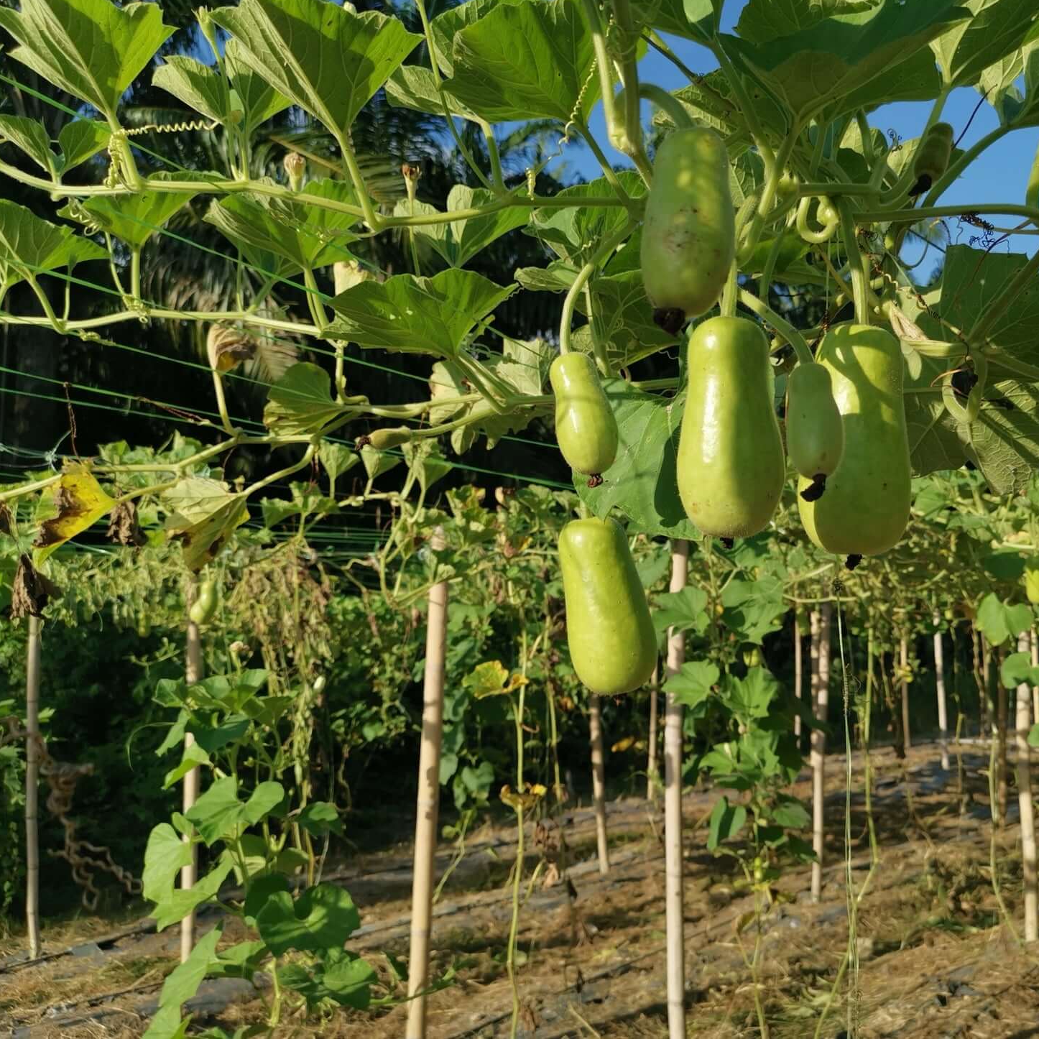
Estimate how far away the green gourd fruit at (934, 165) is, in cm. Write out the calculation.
Edge pixels: (940, 122), (916, 199)
Real size ≈ 6.3 cm
Size in pixels = √((940 − 916)² + (199 − 122)²) = 81 px
Focal length ≈ 1080 px
Distance = focal length × real size ÷ size in pixels = 1080 × 6.3 ÷ 81 = 84.0 cm
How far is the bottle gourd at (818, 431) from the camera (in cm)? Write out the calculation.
Edge pixels: (808, 361), (819, 498)
Real size ≈ 7.7 cm
Size in pixels = √((819 − 808)² + (498 − 361)²) = 137 px
Distance = focal length × real size ÷ size in pixels = 1080 × 7.7 ÷ 137 = 60.7 cm
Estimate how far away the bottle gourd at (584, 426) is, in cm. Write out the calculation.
Edge pixels: (573, 351), (595, 485)
Real size ≈ 9.0 cm
Size in pixels = √((595 − 573)² + (485 − 351)²) = 136 px
Distance = focal length × real size ÷ size in pixels = 1080 × 9.0 ÷ 136 = 71.5 cm
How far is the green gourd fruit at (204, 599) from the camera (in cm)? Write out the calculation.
Edge pixels: (214, 579), (197, 625)
Real size ≈ 10.2 cm
Size in pixels = √((214 − 197)² + (625 − 579)²) = 49 px
Distance = focal length × real size ÷ size in pixels = 1080 × 10.2 ÷ 49 = 224.8 cm
